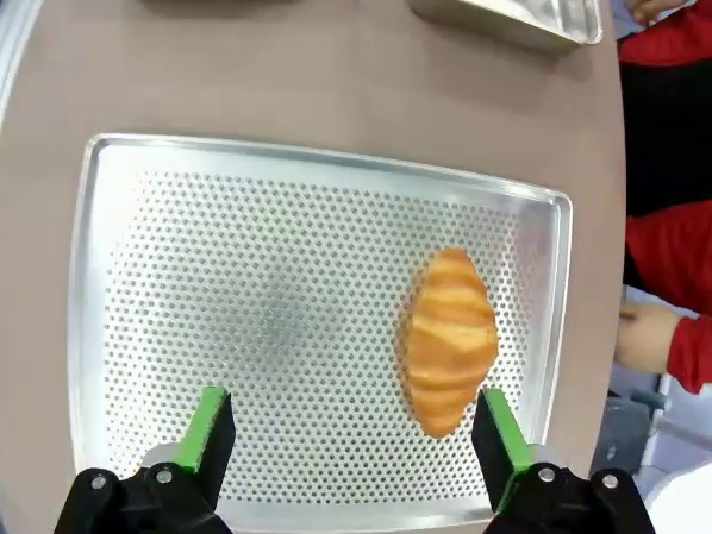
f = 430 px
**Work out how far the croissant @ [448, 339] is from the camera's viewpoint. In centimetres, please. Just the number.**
28.9

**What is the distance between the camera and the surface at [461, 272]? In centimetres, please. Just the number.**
30.4

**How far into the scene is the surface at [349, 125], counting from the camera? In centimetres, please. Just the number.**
32.6

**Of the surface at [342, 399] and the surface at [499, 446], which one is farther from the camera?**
surface at [342, 399]

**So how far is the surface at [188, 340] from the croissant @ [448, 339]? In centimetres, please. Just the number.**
18.9

